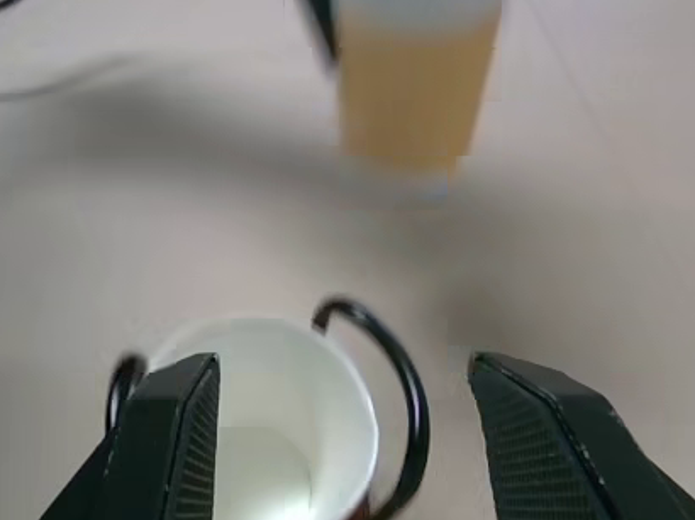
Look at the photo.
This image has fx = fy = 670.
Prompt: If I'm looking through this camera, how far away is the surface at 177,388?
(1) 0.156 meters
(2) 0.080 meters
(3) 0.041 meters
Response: 2

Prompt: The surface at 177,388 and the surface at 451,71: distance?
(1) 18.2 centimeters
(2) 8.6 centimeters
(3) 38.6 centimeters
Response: 1

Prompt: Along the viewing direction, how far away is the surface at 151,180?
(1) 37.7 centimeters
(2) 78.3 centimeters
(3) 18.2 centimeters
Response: 1

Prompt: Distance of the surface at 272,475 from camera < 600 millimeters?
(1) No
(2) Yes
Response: 2

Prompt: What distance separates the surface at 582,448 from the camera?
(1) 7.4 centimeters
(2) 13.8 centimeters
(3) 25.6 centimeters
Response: 1

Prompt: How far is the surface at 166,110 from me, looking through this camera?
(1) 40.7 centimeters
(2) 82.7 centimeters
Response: 1

